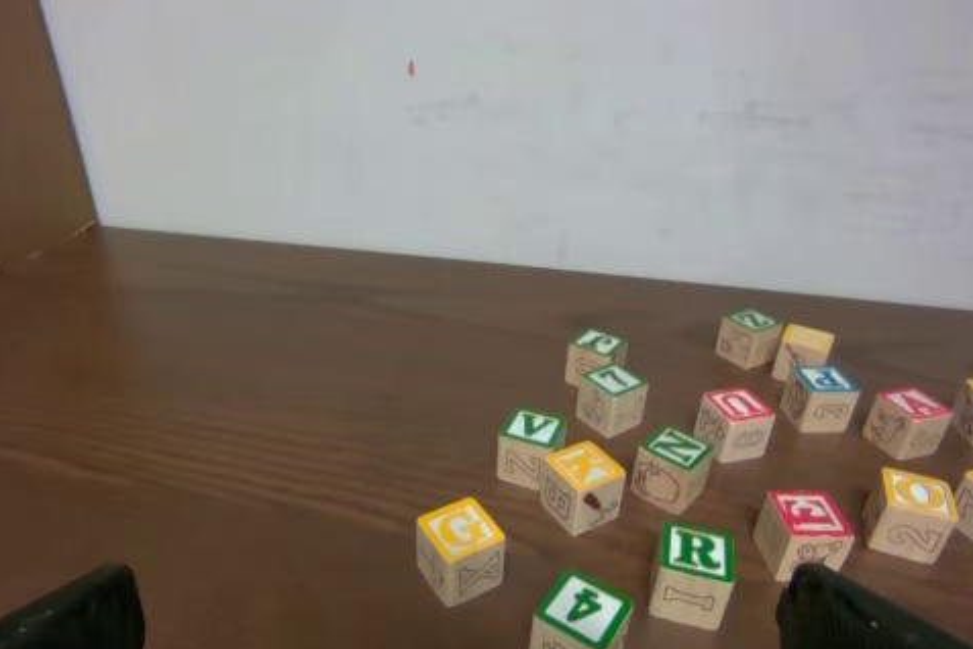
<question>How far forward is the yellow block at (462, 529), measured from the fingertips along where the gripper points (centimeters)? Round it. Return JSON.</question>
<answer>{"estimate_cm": 16}</answer>
